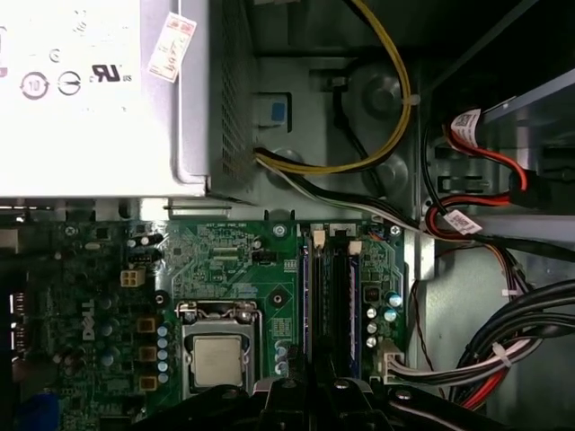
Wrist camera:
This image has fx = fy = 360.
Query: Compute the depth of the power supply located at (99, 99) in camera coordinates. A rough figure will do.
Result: ~8 centimetres
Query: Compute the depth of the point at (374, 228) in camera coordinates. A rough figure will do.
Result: ~22 centimetres
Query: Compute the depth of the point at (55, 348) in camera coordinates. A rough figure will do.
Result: ~23 centimetres
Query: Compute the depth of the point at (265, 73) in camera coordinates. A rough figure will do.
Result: ~23 centimetres
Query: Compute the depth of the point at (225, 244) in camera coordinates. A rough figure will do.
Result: ~22 centimetres
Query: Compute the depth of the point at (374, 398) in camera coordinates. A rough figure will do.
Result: ~10 centimetres
